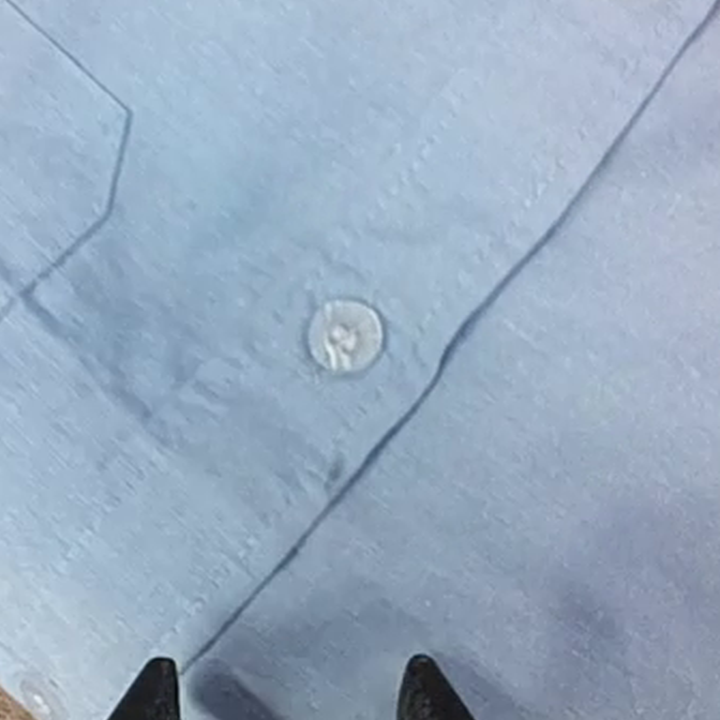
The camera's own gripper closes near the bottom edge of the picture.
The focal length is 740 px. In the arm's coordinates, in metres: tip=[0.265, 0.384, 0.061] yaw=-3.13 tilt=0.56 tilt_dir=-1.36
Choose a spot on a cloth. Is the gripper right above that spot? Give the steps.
Cloth: at (294, 245)
Going straight down, the gripper lands at: (300, 656)
Error right in the picture ≈ -0.001 m
Error up in the picture ≈ 0.066 m
Picture right, in the arm's axes = (cos(yaw), sin(yaw)) = (cos(-3.13), sin(-3.13)) = (-1.000, -0.012)
Picture up, in the arm's axes = (-sin(yaw), cos(yaw)) = (0.012, -1.000)
Move = error right × picture right + error up × picture up = -0.001 × (-1.000, -0.012) + 0.066 × (0.012, -1.000) = (0.002, -0.066) m
New position = tip + move = (0.265, 0.384) + (0.002, -0.066) = (0.267, 0.318) m
Length of the move = √(0.002² + (-0.066)²) = 0.066 m
Lined up (within 0.02 m)? 0.066 ≥ 0.02, so no
